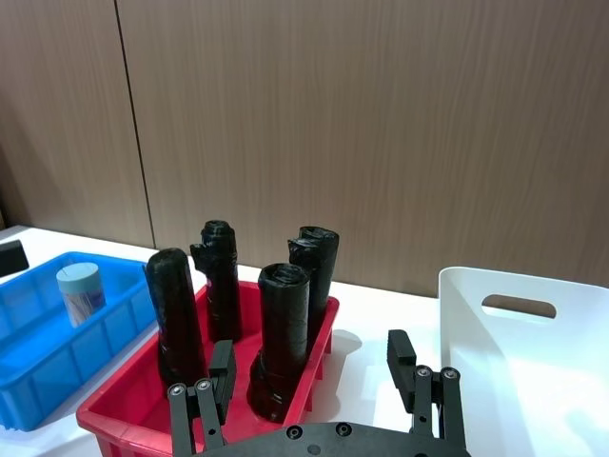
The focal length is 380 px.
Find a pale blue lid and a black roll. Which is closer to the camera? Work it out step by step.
Pale blue lid: at (77, 278), depth ≈ 47.6 cm
Black roll: at (167, 273), depth ≈ 34.6 cm
Compare the depths: 34.6 < 47.6
Answer: black roll
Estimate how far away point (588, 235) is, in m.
0.496
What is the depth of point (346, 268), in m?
0.632
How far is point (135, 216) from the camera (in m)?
0.739
